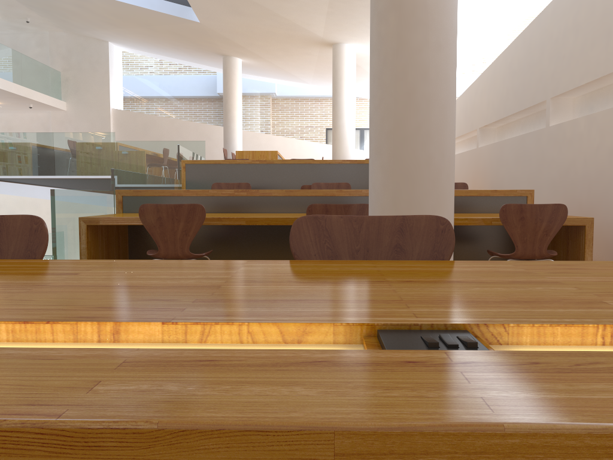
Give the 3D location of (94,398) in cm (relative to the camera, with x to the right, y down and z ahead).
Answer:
(-13, 11, 34)

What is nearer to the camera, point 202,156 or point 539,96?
point 539,96

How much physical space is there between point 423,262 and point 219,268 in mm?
389

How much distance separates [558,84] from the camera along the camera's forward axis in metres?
4.79

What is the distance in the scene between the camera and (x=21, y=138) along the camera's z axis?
945 cm

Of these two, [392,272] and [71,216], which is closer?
[392,272]

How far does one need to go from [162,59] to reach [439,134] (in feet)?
42.4

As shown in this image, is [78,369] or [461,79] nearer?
[78,369]

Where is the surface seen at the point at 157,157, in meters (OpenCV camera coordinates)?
(-2.64, -1.29, 9.43)

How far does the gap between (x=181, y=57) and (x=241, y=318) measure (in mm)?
14017

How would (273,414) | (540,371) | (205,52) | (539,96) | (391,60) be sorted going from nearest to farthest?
(273,414) < (540,371) < (391,60) < (539,96) < (205,52)

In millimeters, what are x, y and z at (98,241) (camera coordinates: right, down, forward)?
(-1371, 73, 3498)

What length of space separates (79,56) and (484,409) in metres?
15.3

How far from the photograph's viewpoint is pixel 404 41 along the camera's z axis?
247 centimetres

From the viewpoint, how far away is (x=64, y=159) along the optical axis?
9.46m

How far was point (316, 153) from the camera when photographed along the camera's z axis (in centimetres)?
1379

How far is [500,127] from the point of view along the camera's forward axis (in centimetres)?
694

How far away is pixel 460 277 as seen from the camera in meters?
0.84

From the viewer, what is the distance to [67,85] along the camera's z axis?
44.9ft

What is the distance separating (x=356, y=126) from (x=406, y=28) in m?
11.7

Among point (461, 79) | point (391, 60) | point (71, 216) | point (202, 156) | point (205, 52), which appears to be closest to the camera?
point (391, 60)

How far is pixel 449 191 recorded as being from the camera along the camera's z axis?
2.57 meters

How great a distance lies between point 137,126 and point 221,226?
10852mm
